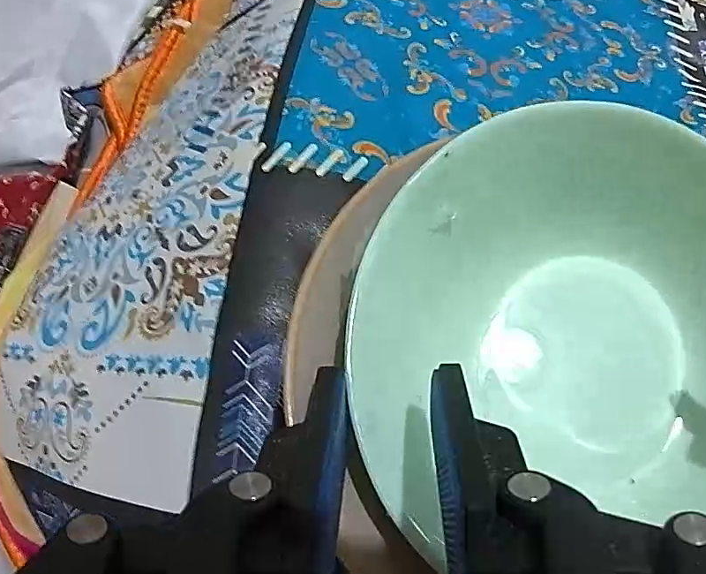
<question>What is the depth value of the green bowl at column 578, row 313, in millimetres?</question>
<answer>The distance from the camera to the green bowl at column 578, row 313 is 162 millimetres.</answer>
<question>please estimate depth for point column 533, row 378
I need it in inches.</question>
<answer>Point column 533, row 378 appears at a camera distance of 6.1 inches.</answer>
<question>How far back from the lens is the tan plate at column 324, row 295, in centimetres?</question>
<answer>The distance between the lens and the tan plate at column 324, row 295 is 14.0 centimetres.</answer>
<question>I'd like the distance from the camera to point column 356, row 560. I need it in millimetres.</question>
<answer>Measured from the camera, point column 356, row 560 is 109 millimetres away.</answer>
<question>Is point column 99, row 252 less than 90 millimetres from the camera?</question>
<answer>No.</answer>
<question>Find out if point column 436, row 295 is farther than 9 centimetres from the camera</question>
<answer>Yes.</answer>
